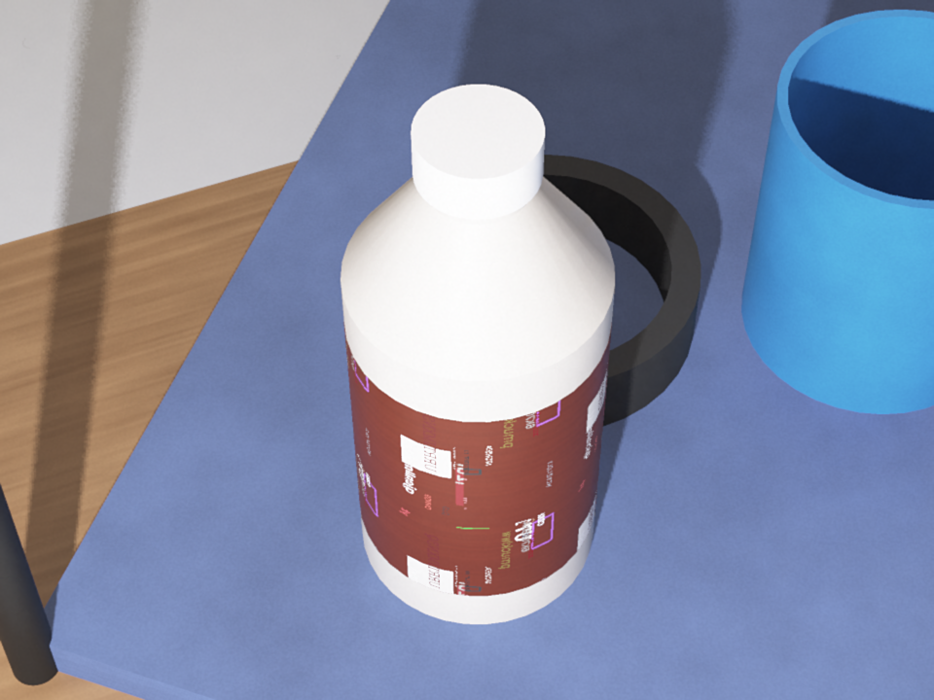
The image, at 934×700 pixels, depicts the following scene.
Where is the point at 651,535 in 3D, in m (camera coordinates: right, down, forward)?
(0.053, 0.054, 0.547)

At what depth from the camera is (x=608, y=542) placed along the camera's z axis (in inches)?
21.50

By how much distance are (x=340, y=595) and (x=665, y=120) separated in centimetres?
21.6

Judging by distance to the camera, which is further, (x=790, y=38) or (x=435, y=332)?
(x=790, y=38)

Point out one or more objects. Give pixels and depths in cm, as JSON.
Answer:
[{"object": "bottle", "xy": [478, 367], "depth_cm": 44.1}]

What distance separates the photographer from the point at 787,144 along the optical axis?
1.714 feet

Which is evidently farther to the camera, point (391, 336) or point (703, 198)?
point (703, 198)

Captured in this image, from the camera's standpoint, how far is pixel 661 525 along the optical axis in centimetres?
54.9

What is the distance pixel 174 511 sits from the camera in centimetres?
55.3

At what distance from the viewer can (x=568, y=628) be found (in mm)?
528

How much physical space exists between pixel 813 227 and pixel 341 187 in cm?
17.6

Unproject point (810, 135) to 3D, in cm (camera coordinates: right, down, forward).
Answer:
(10.5, -6.5, 57.8)

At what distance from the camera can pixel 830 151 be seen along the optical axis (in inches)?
23.23

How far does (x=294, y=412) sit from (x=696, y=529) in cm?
12.6

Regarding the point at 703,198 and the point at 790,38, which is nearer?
the point at 703,198

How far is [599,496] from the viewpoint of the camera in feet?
1.824

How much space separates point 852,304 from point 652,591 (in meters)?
0.099

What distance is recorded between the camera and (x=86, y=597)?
53.5 centimetres
